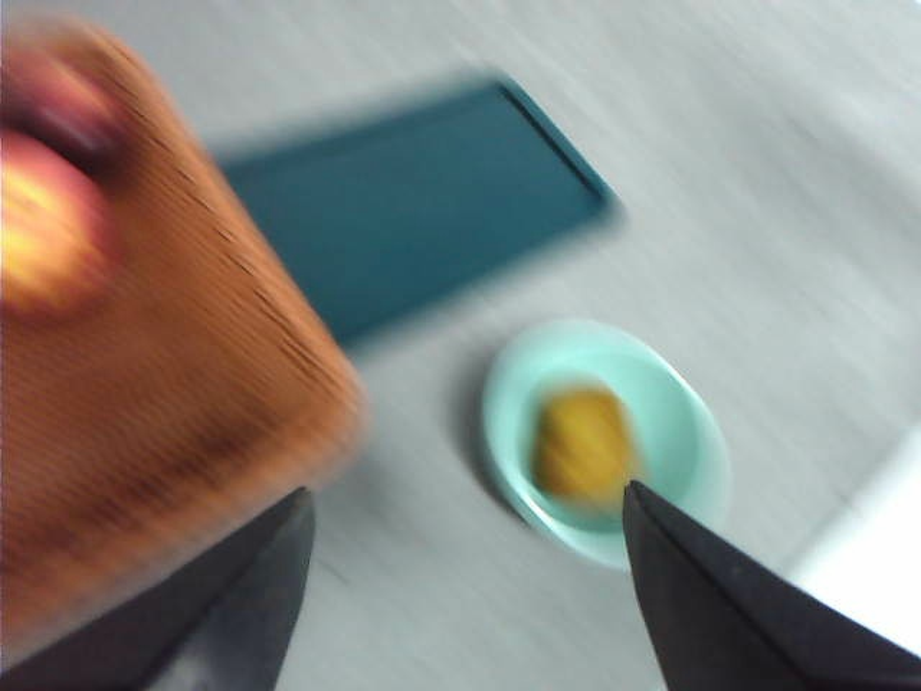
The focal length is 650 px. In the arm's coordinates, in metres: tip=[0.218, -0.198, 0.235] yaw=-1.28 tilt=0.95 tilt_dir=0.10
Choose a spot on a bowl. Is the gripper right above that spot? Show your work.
Bowl: pixel (682, 416)
Where the gripper would land: (358, 659)
Gap right in the picture: about 0.159 m
Gap up in the picture: about 0.116 m
Picture right, in the arm's axes = (cos(yaw), sin(yaw)) = (cos(-1.28), sin(-1.28)) = (0.287, -0.958)
Picture up, in the arm's axes = (-sin(yaw), cos(yaw)) = (0.958, 0.287)
Move = gap right * picture right + gap up * picture up = 0.159 * (0.287, -0.958) + 0.116 * (0.958, 0.287) = (0.157, -0.119) m
Target = tip + move = (0.218, -0.198) + (0.157, -0.119) = (0.375, -0.317) m
Length of the move = sqrt(0.157^2 + (-0.119)^2) = 0.197 m
Lined up (within 0.02 m)? 0.197 >= 0.02, so no
